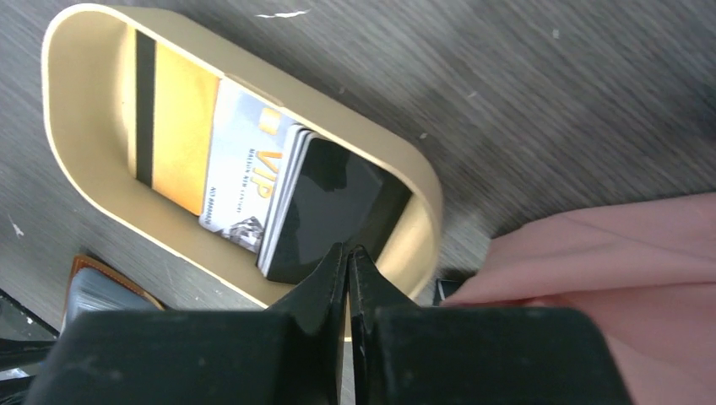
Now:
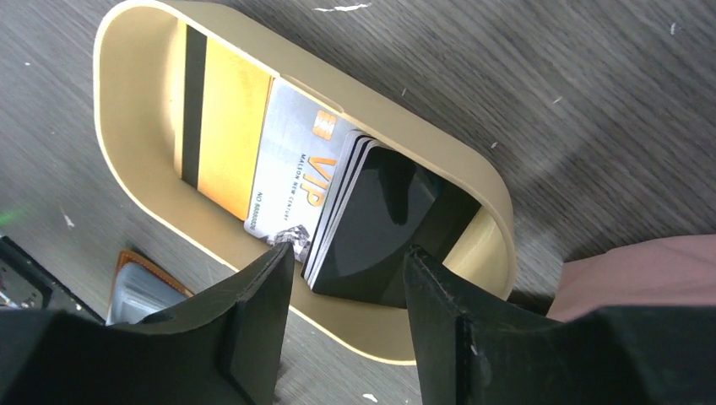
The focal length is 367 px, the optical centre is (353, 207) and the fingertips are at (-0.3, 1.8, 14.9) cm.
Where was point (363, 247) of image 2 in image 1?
[314, 235]
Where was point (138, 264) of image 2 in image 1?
[94, 269]
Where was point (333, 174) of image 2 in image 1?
[280, 166]
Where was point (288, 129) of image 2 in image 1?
[236, 126]
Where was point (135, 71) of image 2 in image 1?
[85, 73]
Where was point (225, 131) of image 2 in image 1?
[176, 129]
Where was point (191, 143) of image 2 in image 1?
[144, 143]
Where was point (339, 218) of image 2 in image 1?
[286, 207]
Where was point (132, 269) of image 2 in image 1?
[88, 274]
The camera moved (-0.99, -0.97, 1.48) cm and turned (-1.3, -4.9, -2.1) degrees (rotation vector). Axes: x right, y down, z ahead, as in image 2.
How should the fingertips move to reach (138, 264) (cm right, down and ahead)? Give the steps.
In image 1: (94, 269)
Lens distortion: small
With the camera's turn undone = (94, 269) rotated by (1.3, 4.9, 2.1) degrees = (137, 249)
Parallax in y = 249 − 264 = -15 px
Pixels from centre = 249 − 207 = 42 px
Depth = (focal length × move down − pixels from centre × move ahead) / parallax = (367 × (-0.97) − 42 × 1.48) / (-15) = (-355.99 − 62.16) / (-15) = -418.15 / (-15) = 27.9 cm
Right of the camera ≈ -16.5 cm
Down from the camera ≈ 4.4 cm
From the fingertips = (right, down, depth) − fingertips = (-16.5, 4.4, 27.9) − (-0.3, 1.8, 14.9) = (-16.2, 2.6, 13.0) cm
Between the fingers? no
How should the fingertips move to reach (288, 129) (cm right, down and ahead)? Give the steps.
In image 1: (236, 126)
Lens distortion: small
With the camera's turn undone = (236, 126) rotated by (1.3, 4.9, 2.1) degrees = (272, 116)
Parallax in x = 272 − 288 = -16 px
Pixels from centre = 272 − 353 = -81 px
Depth = (focal length × move right − pixels from centre × move ahead) / parallax = (367 × (-0.99) − (-81) × 1.48) / (-16) = (-363.33 − (-119.88)) / (-16) = -243.45 / (-16) = 15.2 cm
Right of the camera = (x − centre x) × depth / focal length = (288 − 353) × 15.2 / 367 = -2.7 cm
Down from the camera = (y − centre y) × depth / focal length = (129 − 207) × 15.2 / 367 = -3.2 cm
From the fingertips = (right, down, depth) − fingertips = (-2.7, -3.2, 15.2) − (-0.3, 1.8, 14.9) = (-2.4, -5.0, 0.3) cm
Between the fingers? no
